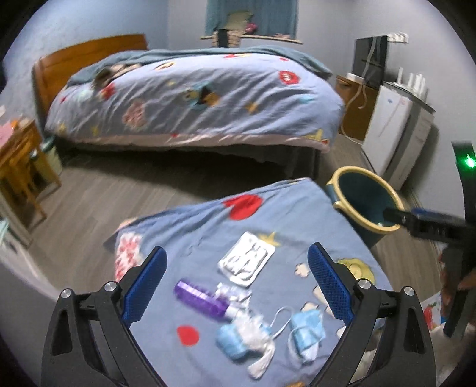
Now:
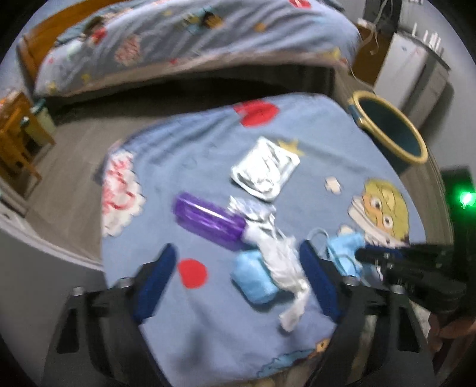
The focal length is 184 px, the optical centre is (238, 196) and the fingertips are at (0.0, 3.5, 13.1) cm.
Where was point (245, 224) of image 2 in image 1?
[227, 303]
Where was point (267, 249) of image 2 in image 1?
[240, 323]
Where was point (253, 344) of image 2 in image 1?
[230, 385]
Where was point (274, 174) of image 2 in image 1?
[252, 265]
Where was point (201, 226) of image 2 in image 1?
[194, 304]
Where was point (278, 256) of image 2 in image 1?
[249, 328]
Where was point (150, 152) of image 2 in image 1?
[155, 238]
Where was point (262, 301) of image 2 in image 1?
[236, 357]
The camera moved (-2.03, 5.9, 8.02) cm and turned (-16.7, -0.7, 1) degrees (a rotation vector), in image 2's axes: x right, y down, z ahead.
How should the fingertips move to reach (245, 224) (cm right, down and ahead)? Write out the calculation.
Match in image 1: (227, 303)
Lens distortion: too large to triangulate
Estimated depth ≈ 20.2 cm
Right of the camera = (x − centre x) × depth ÷ focal length = (245 − 238) × 20.2 ÷ 184 = 0.8 cm
Down from the camera = (y − centre y) × depth ÷ focal length = (224 − 196) × 20.2 ÷ 184 = 3.1 cm
From the fingertips = (right, down, depth) − fingertips = (0.8, 3.1, 20.2) − (0.0, 3.5, 13.1) = (0.8, -0.4, 7.1) cm
Between the fingers? no
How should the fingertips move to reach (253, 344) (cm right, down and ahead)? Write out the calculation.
Match in image 1: (230, 385)
Lens distortion: too large to triangulate
Estimated depth ≈ 15.2 cm
Right of the camera ≈ 1.7 cm
Down from the camera ≈ 16.2 cm
From the fingertips = (right, down, depth) − fingertips = (1.7, 16.2, 15.2) − (0.0, 3.5, 13.1) = (1.7, 12.7, 2.1) cm
Between the fingers? no
